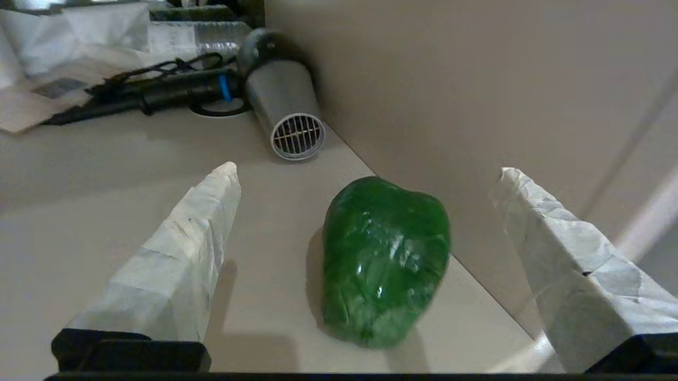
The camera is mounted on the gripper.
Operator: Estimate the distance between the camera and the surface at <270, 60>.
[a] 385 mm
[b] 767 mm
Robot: a
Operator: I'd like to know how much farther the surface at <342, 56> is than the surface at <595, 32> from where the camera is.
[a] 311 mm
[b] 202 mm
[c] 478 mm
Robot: b
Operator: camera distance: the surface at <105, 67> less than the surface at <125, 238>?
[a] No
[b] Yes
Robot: a
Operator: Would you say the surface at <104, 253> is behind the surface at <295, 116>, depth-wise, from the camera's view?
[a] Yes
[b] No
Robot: b
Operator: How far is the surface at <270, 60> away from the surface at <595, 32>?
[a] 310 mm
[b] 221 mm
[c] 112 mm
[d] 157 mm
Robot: a
